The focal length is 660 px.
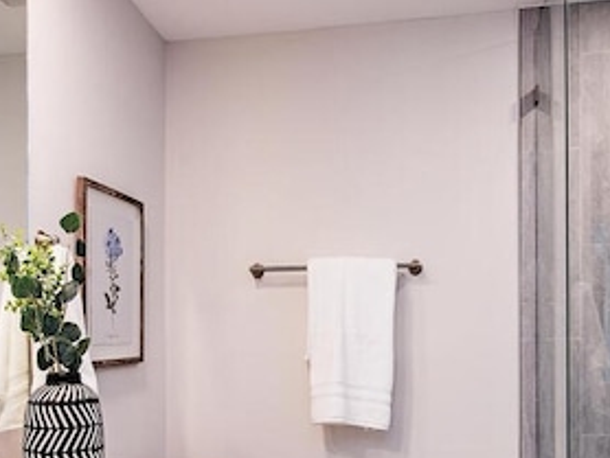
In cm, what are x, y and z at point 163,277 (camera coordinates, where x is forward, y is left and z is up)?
(251, 52, -19)

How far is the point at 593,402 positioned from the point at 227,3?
68.3 inches

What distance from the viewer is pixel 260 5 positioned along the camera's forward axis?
239cm

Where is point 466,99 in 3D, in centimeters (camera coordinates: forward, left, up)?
(238, -56, 43)

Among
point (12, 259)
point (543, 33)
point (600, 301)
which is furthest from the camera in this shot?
point (543, 33)

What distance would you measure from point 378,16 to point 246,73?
1.68ft

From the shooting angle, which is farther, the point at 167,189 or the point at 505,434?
the point at 167,189

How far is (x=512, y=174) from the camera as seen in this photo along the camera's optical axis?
230cm

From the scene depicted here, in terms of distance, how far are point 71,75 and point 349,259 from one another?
1.00 meters

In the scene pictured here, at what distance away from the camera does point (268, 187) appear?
2491 mm

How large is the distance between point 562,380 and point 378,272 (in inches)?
27.1

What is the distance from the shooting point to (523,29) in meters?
2.38

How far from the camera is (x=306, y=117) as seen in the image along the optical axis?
250cm

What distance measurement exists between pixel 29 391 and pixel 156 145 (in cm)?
112

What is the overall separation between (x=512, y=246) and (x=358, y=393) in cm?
72

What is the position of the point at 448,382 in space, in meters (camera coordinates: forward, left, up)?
(2.23, -0.50, -0.54)

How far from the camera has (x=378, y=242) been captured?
2.36 m

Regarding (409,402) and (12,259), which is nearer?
(12,259)

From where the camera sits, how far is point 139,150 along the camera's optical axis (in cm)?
237

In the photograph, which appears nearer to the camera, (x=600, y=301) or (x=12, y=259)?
(x=12, y=259)

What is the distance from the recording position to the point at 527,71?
7.70 feet

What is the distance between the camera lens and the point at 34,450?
1.38 metres

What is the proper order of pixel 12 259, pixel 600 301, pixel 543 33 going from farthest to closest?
pixel 543 33 → pixel 600 301 → pixel 12 259
